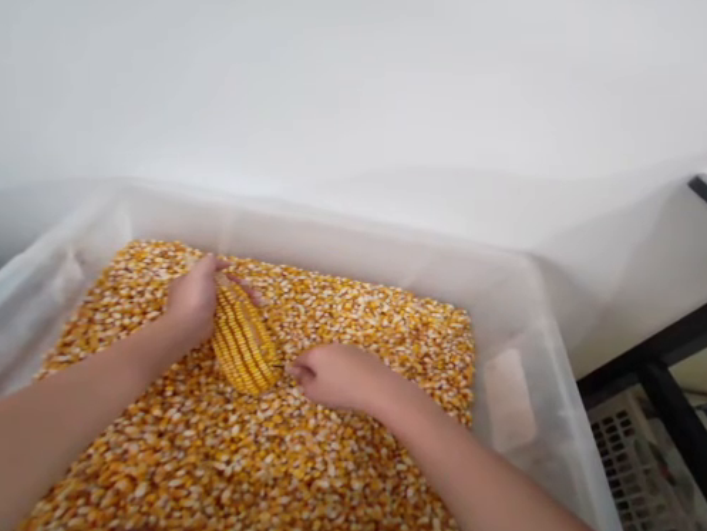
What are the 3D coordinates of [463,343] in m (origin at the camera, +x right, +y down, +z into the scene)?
(0.143, 0.130, 0.602)

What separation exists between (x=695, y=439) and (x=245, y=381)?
45.2 cm

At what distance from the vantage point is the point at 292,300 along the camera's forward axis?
57.0cm

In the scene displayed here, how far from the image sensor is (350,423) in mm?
506

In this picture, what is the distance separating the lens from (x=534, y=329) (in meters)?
0.474

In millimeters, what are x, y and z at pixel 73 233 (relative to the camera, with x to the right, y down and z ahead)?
(-252, -42, 421)

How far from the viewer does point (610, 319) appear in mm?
688

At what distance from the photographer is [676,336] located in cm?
50.0

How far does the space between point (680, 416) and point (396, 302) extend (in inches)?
13.17

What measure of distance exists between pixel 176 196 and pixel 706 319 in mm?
594

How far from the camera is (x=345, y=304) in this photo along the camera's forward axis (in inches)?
22.73

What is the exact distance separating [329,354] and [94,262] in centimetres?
27.8

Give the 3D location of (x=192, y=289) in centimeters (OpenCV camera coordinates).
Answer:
(-15.3, 2.8, 45.2)

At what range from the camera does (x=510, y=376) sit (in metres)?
0.509

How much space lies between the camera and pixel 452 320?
0.619 m

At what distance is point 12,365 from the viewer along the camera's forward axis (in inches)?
16.80
